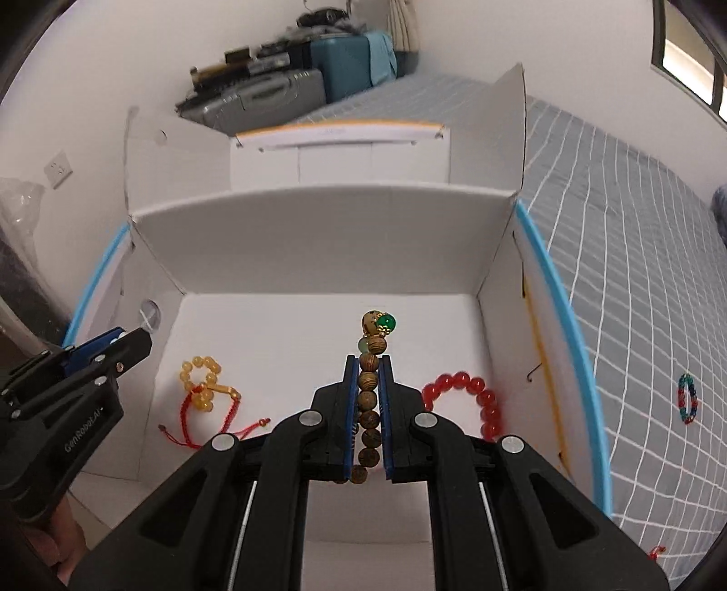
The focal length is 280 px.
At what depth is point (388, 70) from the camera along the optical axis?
0.850 meters

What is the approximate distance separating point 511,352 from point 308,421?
0.164 metres

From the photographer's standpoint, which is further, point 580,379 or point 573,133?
point 573,133

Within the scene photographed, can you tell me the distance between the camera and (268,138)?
361mm

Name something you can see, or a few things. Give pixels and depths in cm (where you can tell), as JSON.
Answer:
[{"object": "red bead bracelet", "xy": [472, 400]}, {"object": "grey checked cover", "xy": [627, 236]}, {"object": "multicoloured bracelet", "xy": [687, 398]}, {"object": "wooden bead bracelet", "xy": [369, 400]}, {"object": "box", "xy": [318, 218], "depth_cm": 19.9}]

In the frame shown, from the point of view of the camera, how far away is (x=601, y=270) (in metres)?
0.299

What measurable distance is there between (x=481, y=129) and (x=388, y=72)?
95.5 cm

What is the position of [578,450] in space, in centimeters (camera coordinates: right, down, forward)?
(10.0, 7.4, 9.2)

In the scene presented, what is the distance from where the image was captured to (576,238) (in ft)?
1.113

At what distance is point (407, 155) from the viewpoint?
14.61 inches

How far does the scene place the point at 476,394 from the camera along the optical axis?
0.680 ft

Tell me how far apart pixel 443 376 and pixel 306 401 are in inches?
4.39

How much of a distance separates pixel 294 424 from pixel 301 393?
0.153m

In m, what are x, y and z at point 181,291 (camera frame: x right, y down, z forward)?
(-0.217, -0.005, 0.268)

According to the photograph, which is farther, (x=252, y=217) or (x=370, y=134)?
(x=370, y=134)

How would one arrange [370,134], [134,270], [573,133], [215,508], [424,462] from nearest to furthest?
[215,508]
[424,462]
[134,270]
[370,134]
[573,133]

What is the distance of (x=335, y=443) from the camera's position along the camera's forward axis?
69mm

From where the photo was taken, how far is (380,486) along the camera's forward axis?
0.556ft
